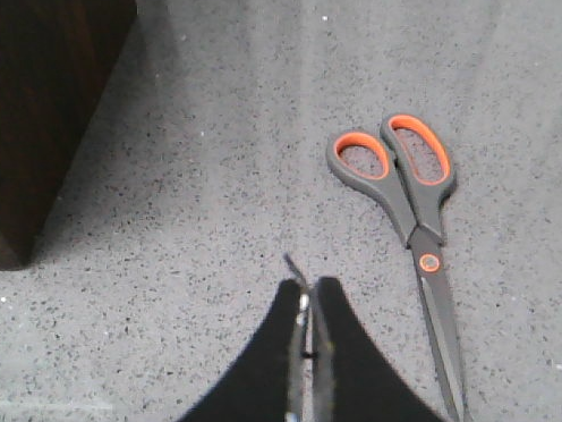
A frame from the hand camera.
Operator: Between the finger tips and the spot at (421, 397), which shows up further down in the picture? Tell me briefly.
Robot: The spot at (421, 397) is further down in the picture.
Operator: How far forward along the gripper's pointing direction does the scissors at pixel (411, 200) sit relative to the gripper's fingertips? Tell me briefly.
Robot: Estimated 205mm.
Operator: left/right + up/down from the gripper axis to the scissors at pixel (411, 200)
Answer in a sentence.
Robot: Move 61mm right and 65mm down.
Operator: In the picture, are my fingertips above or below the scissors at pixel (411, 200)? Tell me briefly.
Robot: In the picture, the fingertips are below the scissors at pixel (411, 200).
